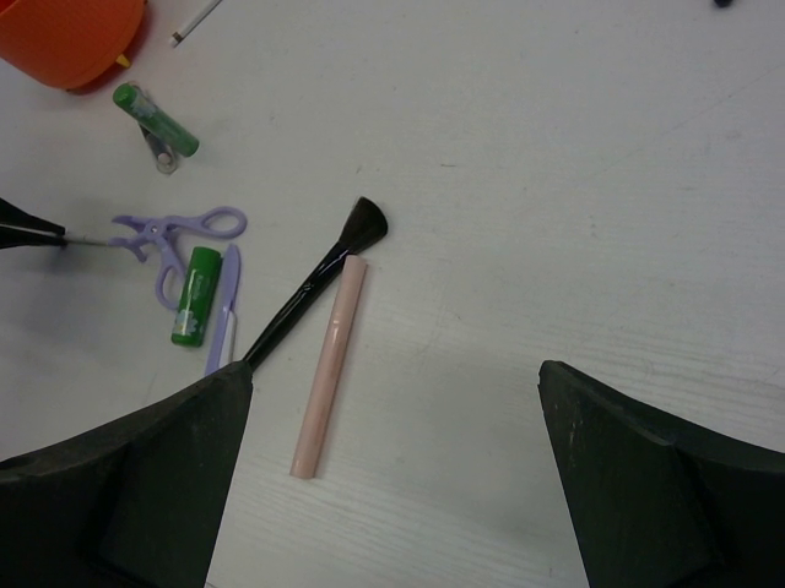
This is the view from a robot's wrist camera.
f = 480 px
the black brush @ (363, 229) offset from the gripper tips along pointing direction ... 145 mm.
fingertips to the pale pink stick ... 130 mm.
end effector advance needed to reach the green tube @ (126, 97) ... 251 mm.
the green tube @ (126, 97) horizontal offset from tool tip ... 188 mm to the left.
